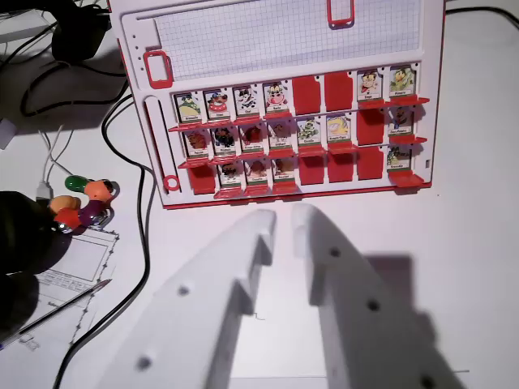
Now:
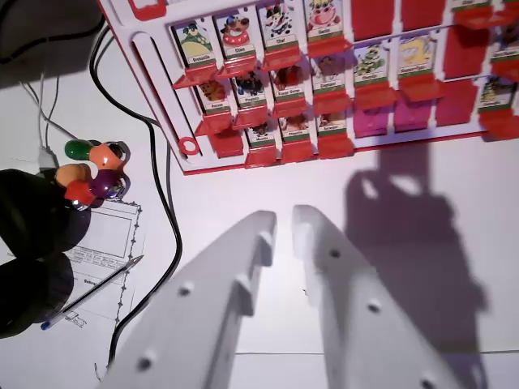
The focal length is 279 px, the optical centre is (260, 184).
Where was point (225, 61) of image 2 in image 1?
[208, 120]
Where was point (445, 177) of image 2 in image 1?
[370, 219]
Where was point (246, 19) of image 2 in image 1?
[226, 96]
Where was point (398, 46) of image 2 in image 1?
[326, 121]
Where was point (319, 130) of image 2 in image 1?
[274, 177]
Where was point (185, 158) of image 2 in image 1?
[166, 193]
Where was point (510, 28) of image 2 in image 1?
[399, 114]
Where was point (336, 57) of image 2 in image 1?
[285, 124]
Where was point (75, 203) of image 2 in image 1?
[62, 226]
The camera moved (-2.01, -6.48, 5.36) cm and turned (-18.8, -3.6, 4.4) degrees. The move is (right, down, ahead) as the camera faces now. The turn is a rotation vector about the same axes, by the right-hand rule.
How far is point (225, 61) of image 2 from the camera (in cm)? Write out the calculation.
In image 1: (208, 120)
Lens distortion: small
With the camera's turn undone = (208, 120) rotated by (18.8, 3.6, -4.4) degrees = (211, 17)
Parallax in y = 17 - 61 = -44 px
Pixels from centre = 17 - 184 = -167 px
Depth = (focal length * move down - pixels from centre * move ahead) / parallax = (279 * (-6.48) - (-167) * 5.36) / (-44) = (-1807.92 - (-895.12)) / (-44) = -912.8 / (-44) = 20.7 cm
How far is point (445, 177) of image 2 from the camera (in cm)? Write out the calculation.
In image 1: (370, 219)
Lens distortion: small
With the camera's turn undone = (370, 219) rotated by (18.8, 3.6, -4.4) degrees = (392, 116)
Parallax in y = 116 - 177 = -61 px
Pixels from centre = 116 - 184 = -68 px
Depth = (focal length * move down - pixels from centre * move ahead) / parallax = (279 * (-6.48) - (-68) * 5.36) / (-61) = (-1807.92 - (-364.48)) / (-61) = -1443.44 / (-61) = 23.7 cm
